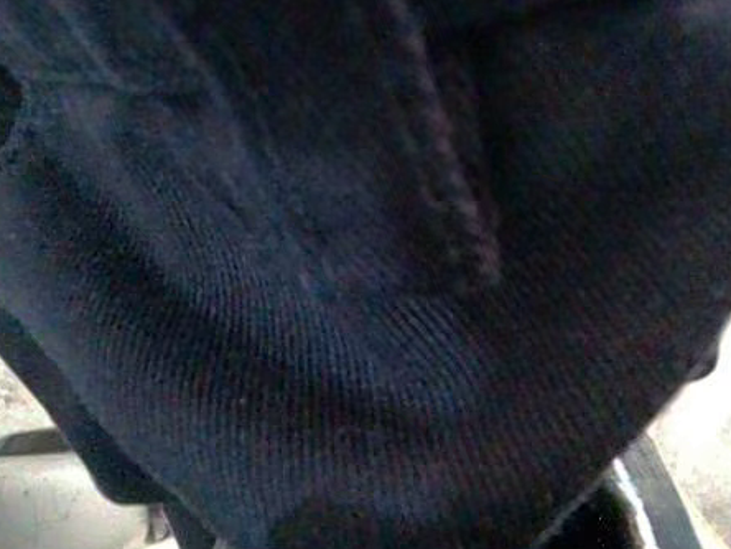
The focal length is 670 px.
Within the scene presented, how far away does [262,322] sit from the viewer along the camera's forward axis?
0.200 ft

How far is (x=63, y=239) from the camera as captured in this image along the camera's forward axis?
0.224ft

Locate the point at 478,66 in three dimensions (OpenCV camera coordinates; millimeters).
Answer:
(9, -17, 53)

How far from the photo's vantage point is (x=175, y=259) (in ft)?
0.210

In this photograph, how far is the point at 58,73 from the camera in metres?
0.064

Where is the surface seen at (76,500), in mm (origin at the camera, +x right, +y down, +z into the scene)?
(-138, 108, 321)

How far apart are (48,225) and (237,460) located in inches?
1.27

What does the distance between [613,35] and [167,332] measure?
0.152 feet

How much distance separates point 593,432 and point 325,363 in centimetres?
2.3

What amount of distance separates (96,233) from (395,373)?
3.4cm

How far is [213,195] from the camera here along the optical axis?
60 millimetres

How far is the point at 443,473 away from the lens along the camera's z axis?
0.055 m

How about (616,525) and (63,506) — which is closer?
(616,525)

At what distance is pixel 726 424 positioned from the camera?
0.749m

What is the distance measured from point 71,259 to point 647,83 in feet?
0.183

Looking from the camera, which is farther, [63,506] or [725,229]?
[63,506]

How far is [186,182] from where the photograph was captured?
6.1 cm

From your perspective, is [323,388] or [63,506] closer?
[323,388]

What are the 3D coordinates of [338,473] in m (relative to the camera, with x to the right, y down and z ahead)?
(-0.002, 0.017, 0.056)

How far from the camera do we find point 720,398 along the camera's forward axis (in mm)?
756
